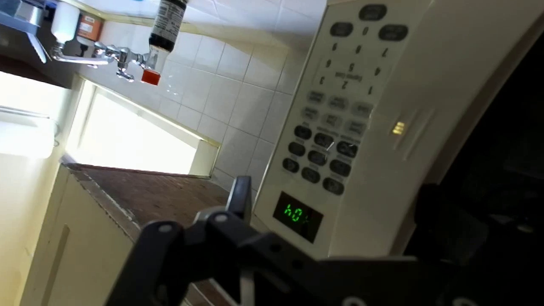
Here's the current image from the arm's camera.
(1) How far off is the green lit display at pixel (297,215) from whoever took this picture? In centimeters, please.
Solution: That's 20.5 cm.
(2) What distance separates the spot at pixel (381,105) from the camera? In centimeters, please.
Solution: That's 15.2 cm.
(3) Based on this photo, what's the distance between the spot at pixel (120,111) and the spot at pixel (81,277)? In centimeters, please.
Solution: Roughly 95.6 cm in a straight line.
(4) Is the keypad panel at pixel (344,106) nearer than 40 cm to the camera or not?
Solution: Yes
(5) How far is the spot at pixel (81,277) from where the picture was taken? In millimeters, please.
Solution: Maybe 418 mm.
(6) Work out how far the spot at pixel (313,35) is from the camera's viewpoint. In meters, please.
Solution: Close to 0.512 m.
